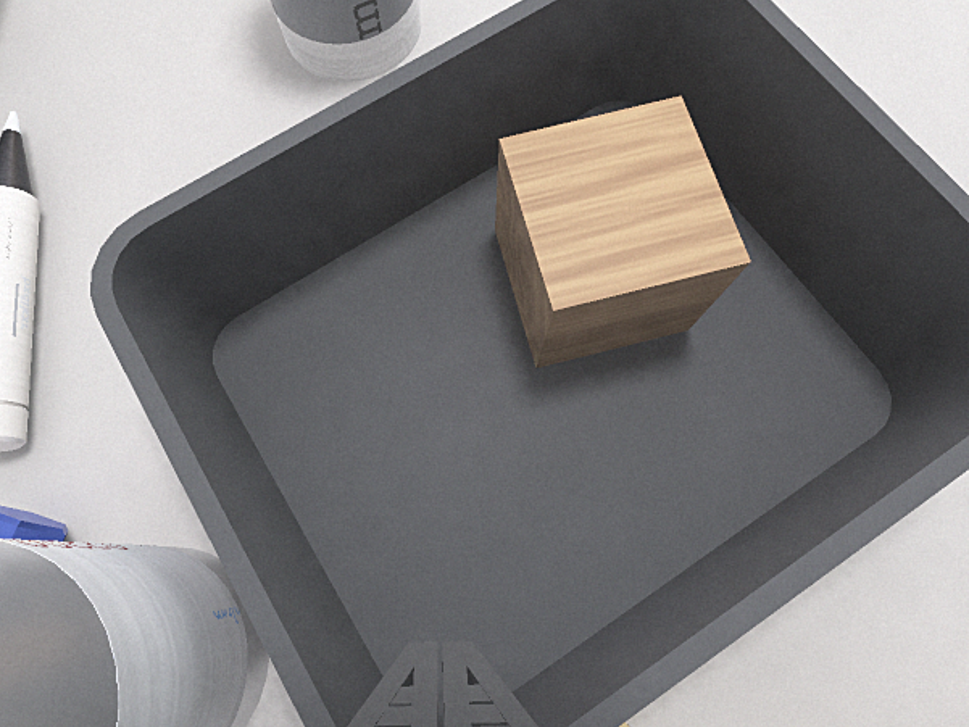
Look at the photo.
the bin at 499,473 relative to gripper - Right: 15 millimetres; up: 6 millimetres; forward: 60 millimetres.
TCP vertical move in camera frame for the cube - Up.
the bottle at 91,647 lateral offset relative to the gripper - Left: 46 millimetres.
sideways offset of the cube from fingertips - Right: 35 millimetres.
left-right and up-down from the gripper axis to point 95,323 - Left: 91 millimetres; up: 40 millimetres.
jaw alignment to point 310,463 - Left: 31 millimetres; up: 8 millimetres.
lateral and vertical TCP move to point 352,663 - Left: 17 millimetres; down: 20 millimetres.
